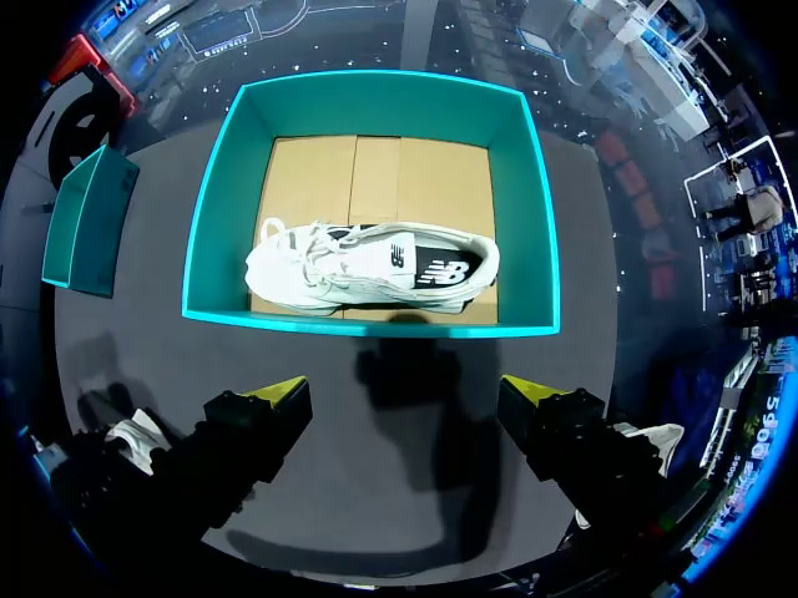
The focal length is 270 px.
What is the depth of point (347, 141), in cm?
36.1
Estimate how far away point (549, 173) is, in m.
0.397
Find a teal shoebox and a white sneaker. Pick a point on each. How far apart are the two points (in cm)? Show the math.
Teal shoebox: pixel (342, 102), depth ~ 28.7 cm
White sneaker: pixel (317, 268), depth ~ 25.6 cm
Offset in the image plane ~ 23.1 cm
Depth offset = 28.7 - 25.6 = 3.1 cm
Straight-line distance = sqrt(offset in the image plane**2 + depth offset**2) = sqrt(23.1**2 + 3.1**2) = 23.3 cm
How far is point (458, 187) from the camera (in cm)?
37.0
